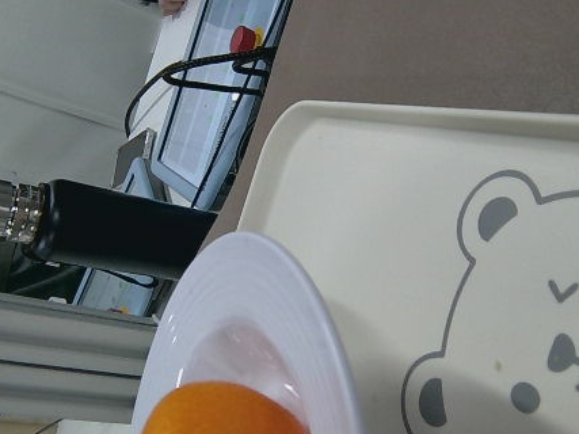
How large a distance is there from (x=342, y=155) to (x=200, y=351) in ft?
0.422

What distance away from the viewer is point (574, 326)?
0.186 meters

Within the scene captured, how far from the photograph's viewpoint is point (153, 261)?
0.570 m

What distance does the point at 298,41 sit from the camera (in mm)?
388

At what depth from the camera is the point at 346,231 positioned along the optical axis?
0.965ft

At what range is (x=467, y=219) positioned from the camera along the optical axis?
0.765ft

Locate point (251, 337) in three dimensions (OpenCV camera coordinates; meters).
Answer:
(-0.012, 0.039, 0.200)

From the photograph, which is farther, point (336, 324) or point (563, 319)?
point (336, 324)

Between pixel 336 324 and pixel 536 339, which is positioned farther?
pixel 336 324

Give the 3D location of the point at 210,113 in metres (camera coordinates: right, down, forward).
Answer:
(-0.086, -0.113, 0.688)

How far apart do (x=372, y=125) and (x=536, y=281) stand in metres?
0.123

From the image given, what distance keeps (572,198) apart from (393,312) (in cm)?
8.6

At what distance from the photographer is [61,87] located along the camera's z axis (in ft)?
7.111

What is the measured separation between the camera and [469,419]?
0.685 feet

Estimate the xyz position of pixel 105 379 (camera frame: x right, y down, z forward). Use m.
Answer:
(-0.110, 0.097, 0.372)

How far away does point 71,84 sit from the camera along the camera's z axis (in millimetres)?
2183

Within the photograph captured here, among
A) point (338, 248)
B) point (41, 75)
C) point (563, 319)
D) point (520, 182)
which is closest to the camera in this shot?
point (563, 319)

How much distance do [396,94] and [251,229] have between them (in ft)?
0.390

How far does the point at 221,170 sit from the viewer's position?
630 mm

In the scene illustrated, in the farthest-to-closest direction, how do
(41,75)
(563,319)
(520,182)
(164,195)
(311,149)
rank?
(41,75) → (164,195) → (311,149) → (520,182) → (563,319)

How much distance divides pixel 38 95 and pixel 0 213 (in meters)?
1.791

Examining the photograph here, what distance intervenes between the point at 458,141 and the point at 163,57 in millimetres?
840

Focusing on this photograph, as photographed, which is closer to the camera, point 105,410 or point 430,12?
point 430,12
